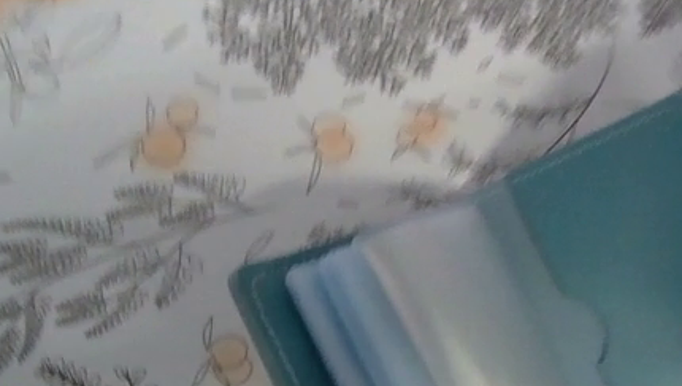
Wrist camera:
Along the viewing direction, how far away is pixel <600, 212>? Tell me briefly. Depth: 187 mm.
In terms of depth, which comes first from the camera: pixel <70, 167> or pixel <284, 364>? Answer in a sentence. The nearer one is pixel <284, 364>.
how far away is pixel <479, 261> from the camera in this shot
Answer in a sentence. It's 186 mm away.
